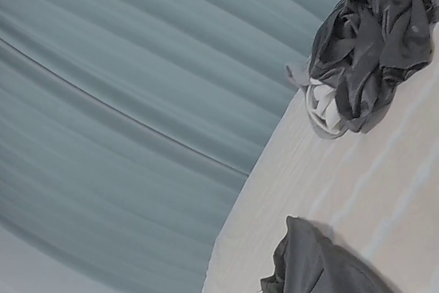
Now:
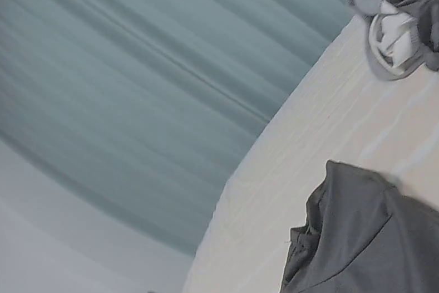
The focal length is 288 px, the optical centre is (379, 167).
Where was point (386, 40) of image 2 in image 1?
[320, 106]
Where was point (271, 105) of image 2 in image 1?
[249, 161]
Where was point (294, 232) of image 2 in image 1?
[263, 282]
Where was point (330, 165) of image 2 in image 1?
[289, 220]
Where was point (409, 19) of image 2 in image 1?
[331, 89]
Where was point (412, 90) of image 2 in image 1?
[344, 149]
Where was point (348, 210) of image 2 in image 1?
[301, 259]
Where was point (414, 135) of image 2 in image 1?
[344, 190]
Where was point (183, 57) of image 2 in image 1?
[160, 124]
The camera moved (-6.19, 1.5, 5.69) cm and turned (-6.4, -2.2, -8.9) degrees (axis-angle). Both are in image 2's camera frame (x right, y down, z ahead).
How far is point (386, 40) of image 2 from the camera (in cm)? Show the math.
Match in image 1: (320, 106)
Lens distortion: too large to triangulate
Depth ≈ 33.9 cm
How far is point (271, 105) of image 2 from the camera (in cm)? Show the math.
Match in image 1: (249, 161)
Lens distortion: too large to triangulate
Depth ≈ 154.3 cm
